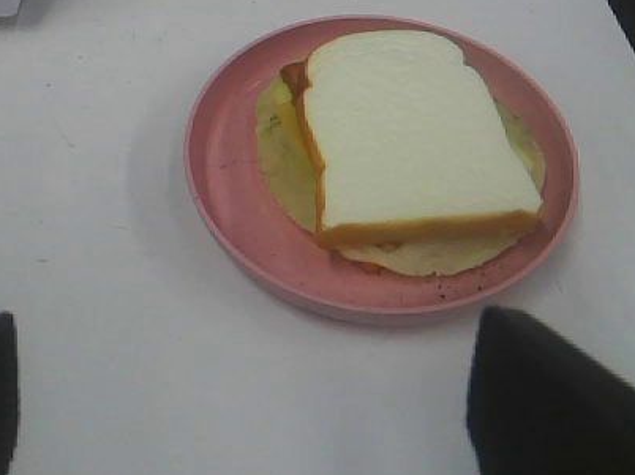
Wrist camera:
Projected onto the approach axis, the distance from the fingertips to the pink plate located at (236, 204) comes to 29.4 cm.
